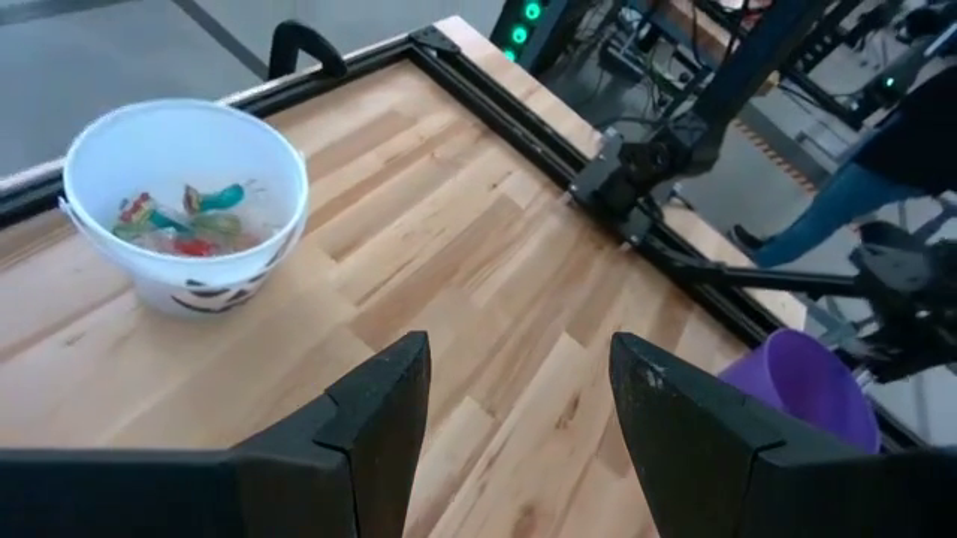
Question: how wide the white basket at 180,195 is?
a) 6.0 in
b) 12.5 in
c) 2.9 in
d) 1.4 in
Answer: a

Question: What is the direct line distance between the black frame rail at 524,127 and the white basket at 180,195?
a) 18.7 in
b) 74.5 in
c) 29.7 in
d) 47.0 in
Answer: a

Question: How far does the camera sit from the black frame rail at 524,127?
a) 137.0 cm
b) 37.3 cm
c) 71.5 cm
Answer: c

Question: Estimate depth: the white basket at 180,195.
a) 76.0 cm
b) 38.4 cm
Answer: b

